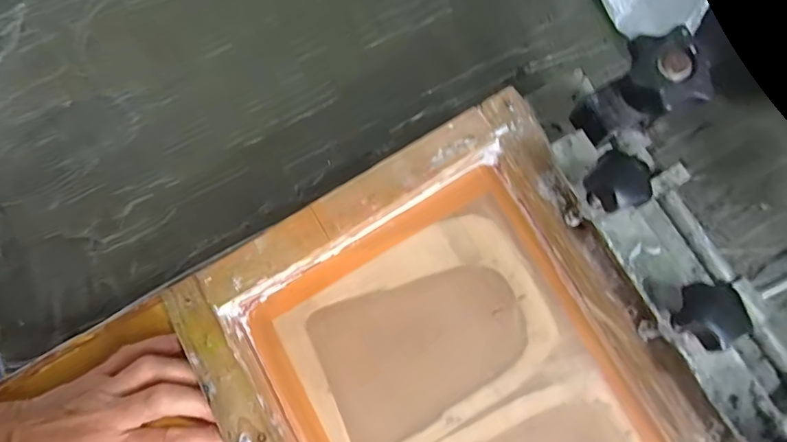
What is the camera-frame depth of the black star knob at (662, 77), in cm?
27.6
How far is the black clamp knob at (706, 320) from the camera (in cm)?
24.7
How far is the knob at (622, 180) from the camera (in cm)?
26.5
